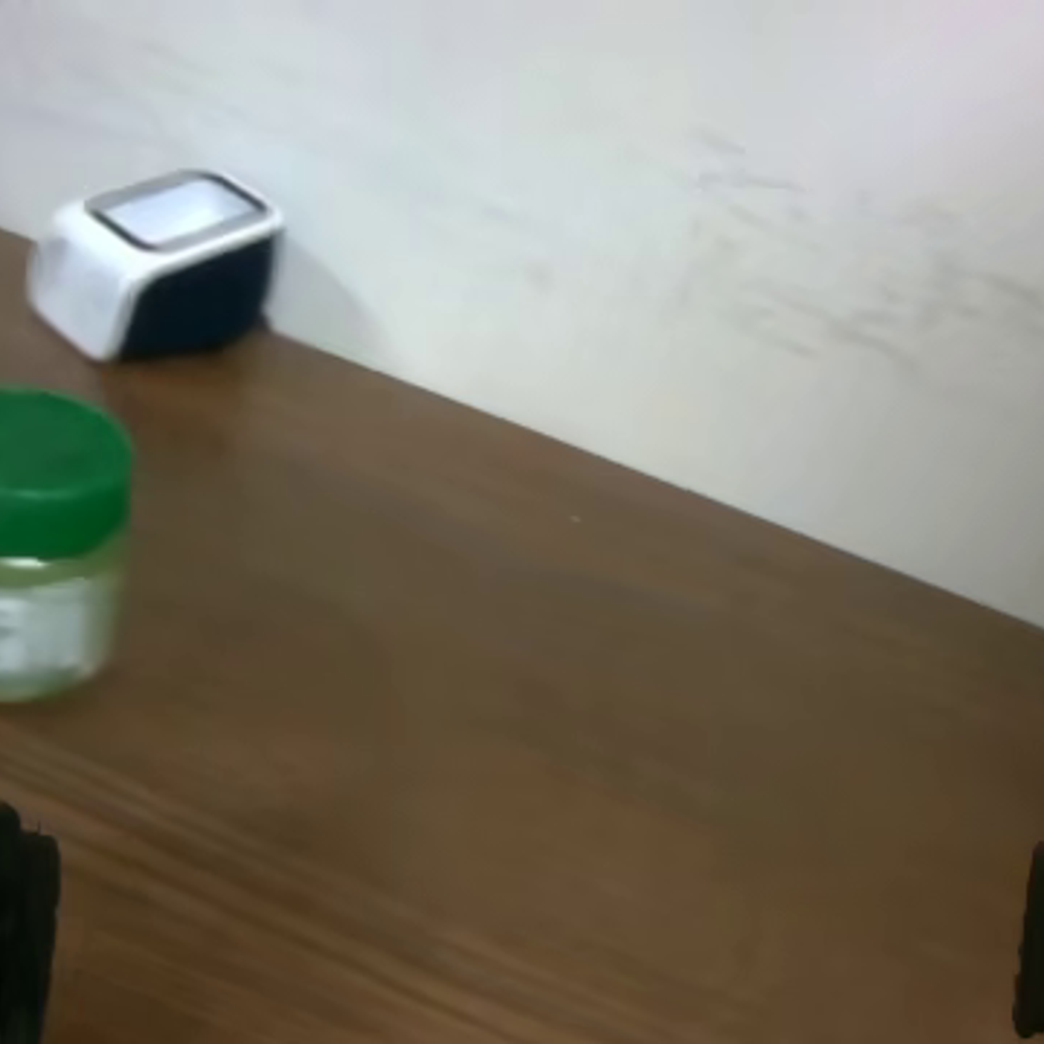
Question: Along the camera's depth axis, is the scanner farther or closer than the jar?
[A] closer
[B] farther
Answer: [B] farther

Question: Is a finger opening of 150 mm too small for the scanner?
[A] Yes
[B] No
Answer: [B] No

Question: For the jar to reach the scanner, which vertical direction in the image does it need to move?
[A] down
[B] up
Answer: [B] up

